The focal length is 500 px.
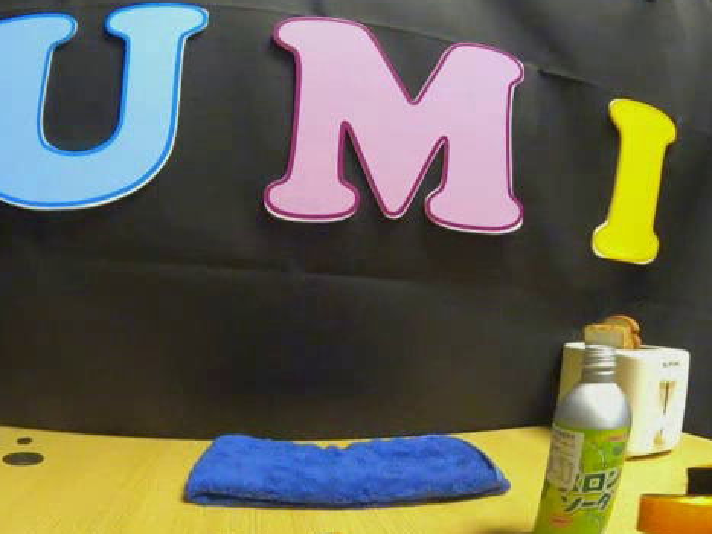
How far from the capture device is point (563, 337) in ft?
2.39

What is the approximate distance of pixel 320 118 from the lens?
60.9 cm

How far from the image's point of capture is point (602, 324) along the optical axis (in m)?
0.73

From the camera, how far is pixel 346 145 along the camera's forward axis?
2.043 ft

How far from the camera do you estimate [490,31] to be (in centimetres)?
68.1

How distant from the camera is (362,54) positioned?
0.62 metres

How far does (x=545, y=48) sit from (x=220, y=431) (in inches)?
33.68

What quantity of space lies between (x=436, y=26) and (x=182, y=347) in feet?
2.12

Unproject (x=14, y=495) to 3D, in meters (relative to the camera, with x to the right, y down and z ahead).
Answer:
(-0.347, 0.262, 0.360)

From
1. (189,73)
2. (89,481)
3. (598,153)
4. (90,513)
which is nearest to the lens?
(90,513)

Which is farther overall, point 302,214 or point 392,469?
point 302,214

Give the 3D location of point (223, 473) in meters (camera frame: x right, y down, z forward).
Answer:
(-0.136, 0.248, 0.460)

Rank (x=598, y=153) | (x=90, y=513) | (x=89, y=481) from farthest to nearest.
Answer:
(x=598, y=153)
(x=89, y=481)
(x=90, y=513)

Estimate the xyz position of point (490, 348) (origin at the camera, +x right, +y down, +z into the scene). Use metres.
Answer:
(0.203, 0.132, 0.702)

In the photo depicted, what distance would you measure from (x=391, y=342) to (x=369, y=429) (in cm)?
15.1

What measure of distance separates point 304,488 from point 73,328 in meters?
0.38

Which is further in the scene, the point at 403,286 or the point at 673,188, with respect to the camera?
the point at 673,188

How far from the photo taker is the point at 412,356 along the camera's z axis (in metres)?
0.68

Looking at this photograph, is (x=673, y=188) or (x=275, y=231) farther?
(x=673, y=188)

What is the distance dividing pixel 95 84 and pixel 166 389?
1.565 ft

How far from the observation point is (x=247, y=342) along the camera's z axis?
2.030 ft

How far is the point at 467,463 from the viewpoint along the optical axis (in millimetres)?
515

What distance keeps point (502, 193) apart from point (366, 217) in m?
0.20
